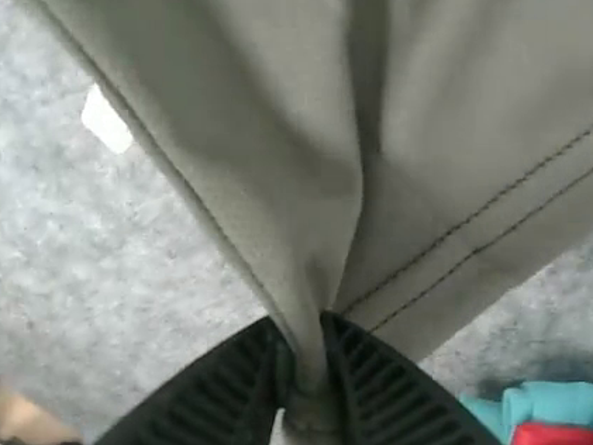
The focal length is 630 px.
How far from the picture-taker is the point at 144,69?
0.130 m

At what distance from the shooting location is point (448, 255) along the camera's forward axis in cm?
16.1

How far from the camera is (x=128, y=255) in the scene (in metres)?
0.205

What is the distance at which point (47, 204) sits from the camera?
201mm

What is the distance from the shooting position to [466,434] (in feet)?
0.304

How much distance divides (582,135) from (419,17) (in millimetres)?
48

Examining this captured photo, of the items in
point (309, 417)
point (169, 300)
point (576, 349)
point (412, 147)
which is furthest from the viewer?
point (169, 300)

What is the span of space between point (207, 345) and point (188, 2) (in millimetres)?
120

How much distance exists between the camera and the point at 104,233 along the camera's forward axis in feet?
0.665

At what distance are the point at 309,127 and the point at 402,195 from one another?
0.030 metres

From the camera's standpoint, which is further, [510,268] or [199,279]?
[199,279]

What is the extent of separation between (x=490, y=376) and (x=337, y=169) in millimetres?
99

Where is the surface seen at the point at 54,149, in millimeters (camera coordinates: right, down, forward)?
(-69, -21, 190)

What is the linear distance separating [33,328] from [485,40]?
0.179 metres

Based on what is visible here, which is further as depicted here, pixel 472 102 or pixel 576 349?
pixel 576 349

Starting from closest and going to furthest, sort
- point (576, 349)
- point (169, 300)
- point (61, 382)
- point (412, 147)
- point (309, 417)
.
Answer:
point (309, 417) < point (412, 147) < point (576, 349) < point (169, 300) < point (61, 382)

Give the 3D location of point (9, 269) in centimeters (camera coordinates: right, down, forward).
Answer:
(-9.3, 1.5, 21.8)

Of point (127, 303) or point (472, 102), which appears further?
point (127, 303)

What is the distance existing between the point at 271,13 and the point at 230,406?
8.6cm

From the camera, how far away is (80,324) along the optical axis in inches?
8.86

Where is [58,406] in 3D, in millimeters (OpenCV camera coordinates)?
(-89, 69, 249)

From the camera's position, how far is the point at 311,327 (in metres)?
0.126

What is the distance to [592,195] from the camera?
15.0 cm
